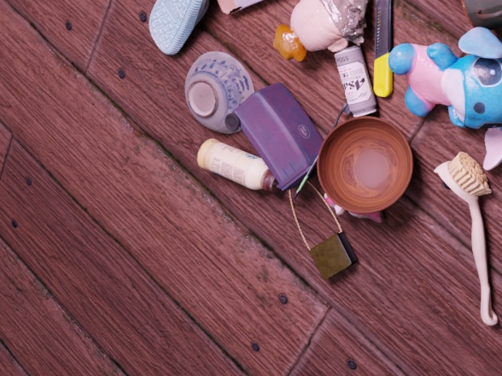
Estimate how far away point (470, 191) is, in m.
1.129
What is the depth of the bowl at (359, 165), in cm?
121.0
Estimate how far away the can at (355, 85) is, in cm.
121.8
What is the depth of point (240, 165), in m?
1.338
